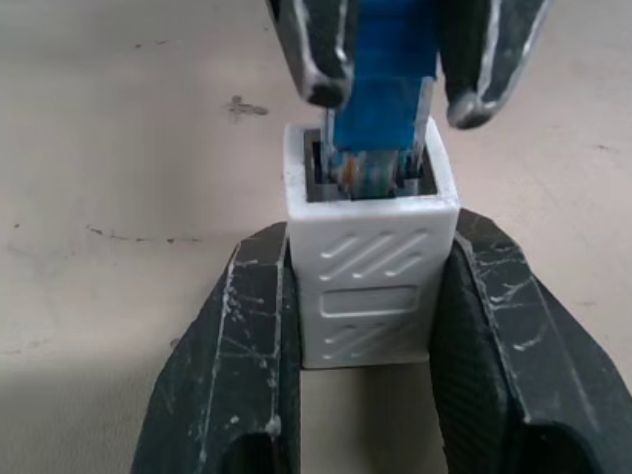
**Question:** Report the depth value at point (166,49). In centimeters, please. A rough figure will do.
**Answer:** Point (166,49) sits about 13 centimeters away.

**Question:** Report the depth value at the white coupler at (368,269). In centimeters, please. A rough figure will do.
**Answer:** The white coupler at (368,269) sits about 8 centimeters away.

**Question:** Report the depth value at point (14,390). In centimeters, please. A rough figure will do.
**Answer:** Point (14,390) sits about 9 centimeters away.

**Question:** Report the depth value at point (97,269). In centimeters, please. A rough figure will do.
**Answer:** Point (97,269) sits about 10 centimeters away.

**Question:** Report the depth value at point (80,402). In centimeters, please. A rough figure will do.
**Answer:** Point (80,402) sits about 9 centimeters away.

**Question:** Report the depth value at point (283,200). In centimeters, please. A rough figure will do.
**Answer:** Point (283,200) sits about 11 centimeters away.

